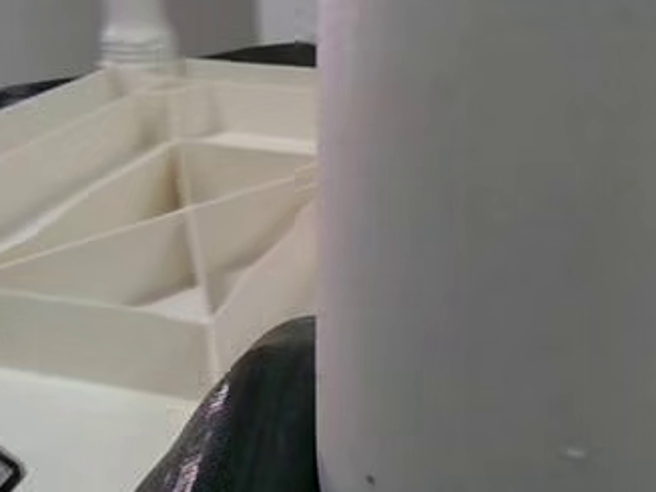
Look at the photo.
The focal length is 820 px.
The surface at (127,408) has a depth from the camera of 299 mm.
Between the surface at (420,201) and the surface at (510,350), the distance is 11 mm.
The surface at (127,408) and the surface at (235,466) are 250 mm apart.
From where the picture was taken, the surface at (217,440) is about 64 mm away.
From the surface at (470,123) to the surface at (538,486) it is 24 mm.
The photo places the surface at (538,486) at a depth of 52 mm.
Measured from the camera, the surface at (235,466) is 61 mm away.
